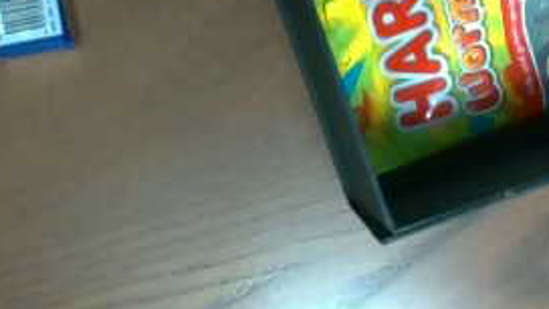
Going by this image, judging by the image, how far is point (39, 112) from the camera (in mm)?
309

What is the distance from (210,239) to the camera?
317 mm

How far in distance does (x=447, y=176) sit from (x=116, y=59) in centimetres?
15.9

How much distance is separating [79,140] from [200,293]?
0.10 meters

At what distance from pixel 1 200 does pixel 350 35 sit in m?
0.18

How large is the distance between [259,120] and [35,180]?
0.372ft

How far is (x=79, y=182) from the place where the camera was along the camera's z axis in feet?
1.02

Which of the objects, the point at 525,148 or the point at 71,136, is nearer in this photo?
the point at 525,148

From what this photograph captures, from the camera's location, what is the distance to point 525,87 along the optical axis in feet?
0.97

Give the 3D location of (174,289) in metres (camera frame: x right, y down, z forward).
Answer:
(-0.050, 0.067, 0.319)

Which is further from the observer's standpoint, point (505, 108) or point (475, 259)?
point (475, 259)

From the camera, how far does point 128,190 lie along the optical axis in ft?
1.03

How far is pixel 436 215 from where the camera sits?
9.36 inches

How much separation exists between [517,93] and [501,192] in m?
0.07

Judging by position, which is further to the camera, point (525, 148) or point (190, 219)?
point (190, 219)

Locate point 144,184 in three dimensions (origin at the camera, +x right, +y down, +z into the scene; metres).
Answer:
(-0.064, 0.015, 0.314)

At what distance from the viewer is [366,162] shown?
0.23 metres

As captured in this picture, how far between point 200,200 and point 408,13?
0.13m

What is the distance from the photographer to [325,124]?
31.1 centimetres

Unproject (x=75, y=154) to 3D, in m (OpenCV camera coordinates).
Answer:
(-0.097, 0.000, 0.311)

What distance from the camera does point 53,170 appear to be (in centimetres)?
31.2
